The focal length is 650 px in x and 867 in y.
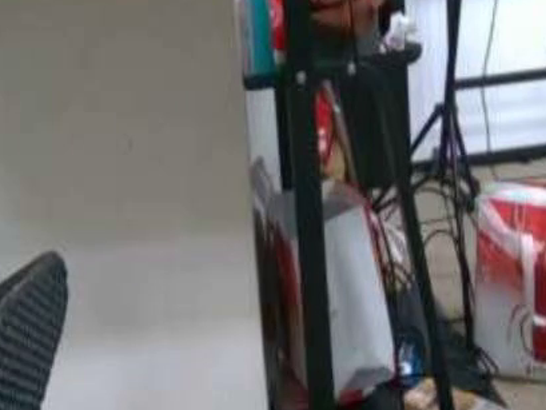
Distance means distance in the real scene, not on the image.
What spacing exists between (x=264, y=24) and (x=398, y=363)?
0.595 meters

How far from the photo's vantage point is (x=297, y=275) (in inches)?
43.68

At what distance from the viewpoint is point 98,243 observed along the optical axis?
837 mm

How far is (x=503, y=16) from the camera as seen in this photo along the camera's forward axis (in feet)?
9.740

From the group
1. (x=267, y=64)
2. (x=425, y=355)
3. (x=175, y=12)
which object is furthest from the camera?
(x=425, y=355)

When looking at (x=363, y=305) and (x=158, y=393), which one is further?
(x=363, y=305)

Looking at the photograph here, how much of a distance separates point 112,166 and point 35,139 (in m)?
0.097

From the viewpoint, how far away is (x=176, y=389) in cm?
88.2

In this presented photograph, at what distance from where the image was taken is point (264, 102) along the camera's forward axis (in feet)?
4.202

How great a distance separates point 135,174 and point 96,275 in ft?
0.372

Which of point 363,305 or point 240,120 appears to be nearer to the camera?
point 240,120

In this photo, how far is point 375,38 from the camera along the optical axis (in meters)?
0.982

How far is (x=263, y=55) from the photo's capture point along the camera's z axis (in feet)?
3.214

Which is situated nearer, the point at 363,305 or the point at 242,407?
the point at 242,407

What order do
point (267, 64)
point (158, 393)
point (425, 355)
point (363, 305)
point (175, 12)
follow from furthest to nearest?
point (425, 355) > point (363, 305) > point (267, 64) > point (158, 393) > point (175, 12)

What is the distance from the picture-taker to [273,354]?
1180 mm

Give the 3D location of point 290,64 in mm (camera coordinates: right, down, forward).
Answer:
(27, -149, 934)

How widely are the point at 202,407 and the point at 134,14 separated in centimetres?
39.9

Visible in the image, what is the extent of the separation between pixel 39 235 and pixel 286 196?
19.12 inches

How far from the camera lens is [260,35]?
3.196 feet

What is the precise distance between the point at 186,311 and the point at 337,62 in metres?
0.342

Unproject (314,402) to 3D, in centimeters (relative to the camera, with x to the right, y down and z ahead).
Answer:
(6.7, 23.5, 103.1)

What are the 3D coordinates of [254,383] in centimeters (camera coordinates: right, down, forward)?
(-2.3, 18.3, 88.6)
